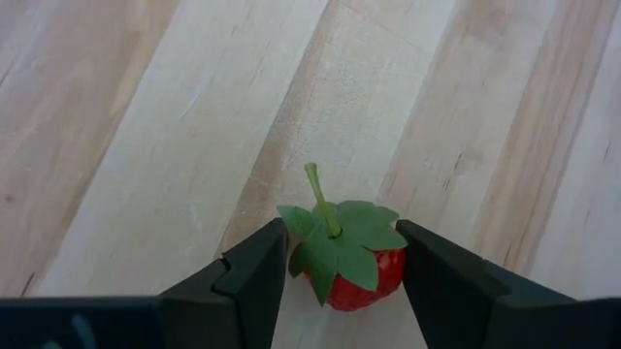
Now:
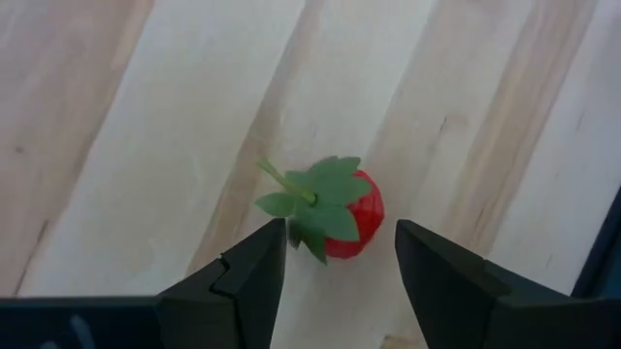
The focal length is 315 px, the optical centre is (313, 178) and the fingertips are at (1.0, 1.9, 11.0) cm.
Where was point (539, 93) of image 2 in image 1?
[560, 124]
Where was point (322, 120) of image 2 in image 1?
[328, 163]
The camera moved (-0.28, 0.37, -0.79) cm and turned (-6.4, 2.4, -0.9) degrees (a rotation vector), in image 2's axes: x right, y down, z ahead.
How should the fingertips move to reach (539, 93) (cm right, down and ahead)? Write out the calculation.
Same point in image 1: (560, 124)
Lens distortion: small
Without the rotation = (560, 124) rotated by (6.4, -2.4, 0.9) degrees = (546, 93)
Disparity in x = 546 - 539 = 7 px, too small to triangulate
Depth by eye ~ 15.7 cm
Right of the camera ~ 11.5 cm
Down from the camera ~ -4.3 cm
Offset = (right, down, depth) - fingertips = (11.5, -4.3, 15.7) - (1.0, 1.9, 11.0) = (10.5, -6.2, 4.7) cm
Between the fingers? no
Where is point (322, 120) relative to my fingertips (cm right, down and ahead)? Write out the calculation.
Same point in image 1: (328, 163)
Lens distortion: small
Without the rotation = (328, 163) rotated by (6.4, -2.4, 0.9) degrees = (315, 128)
Disparity in y = 128 - 120 = 8 px, too small to triangulate
Depth by eye ~ 12.6 cm
Right of the camera = (x - centre x) * depth / focal length = (322 - 313) * 12.6 / 315 = 0.4 cm
Down from the camera = (y - centre y) * depth / focal length = (120 - 178) * 12.6 / 315 = -2.3 cm
Offset = (right, down, depth) - fingertips = (0.4, -2.3, 12.6) - (1.0, 1.9, 11.0) = (-0.6, -4.2, 1.6) cm
Between the fingers? no
